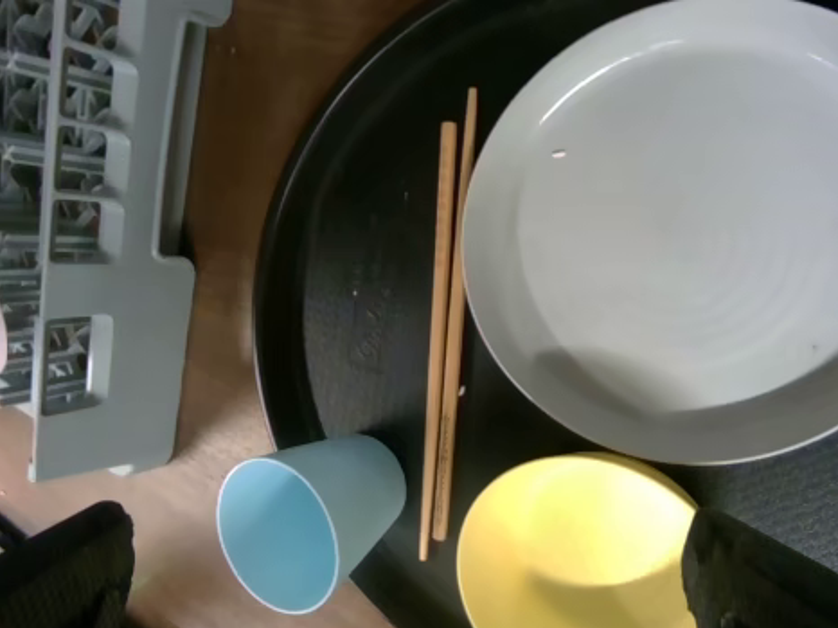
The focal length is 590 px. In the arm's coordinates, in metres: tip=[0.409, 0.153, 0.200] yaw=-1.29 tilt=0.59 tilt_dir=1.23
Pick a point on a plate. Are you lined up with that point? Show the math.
Plate: at (716, 236)
Spot straight below the gripper: (613, 359)
Gap right in the image ≈ 0.040 m
Gap up in the image ≈ 0.056 m
Image right, in the arm's axes = (cos(yaw), sin(yaw)) = (cos(-1.29), sin(-1.29)) = (0.277, -0.961)
Image up, in the arm's axes = (-sin(yaw), cos(yaw)) = (0.961, 0.277)
Move = gap right × image right + gap up × image up = 0.040 × (0.277, -0.961) + 0.056 × (0.961, 0.277) = (0.065, -0.023) m
Goal = tip + move = (0.409, 0.153) + (0.065, -0.023) = (0.474, 0.130) m
Distance to move = √(0.065² + (-0.023)²) = 0.069 m
Lined up (within 0.02 m)? 0.069 ≥ 0.02, so no
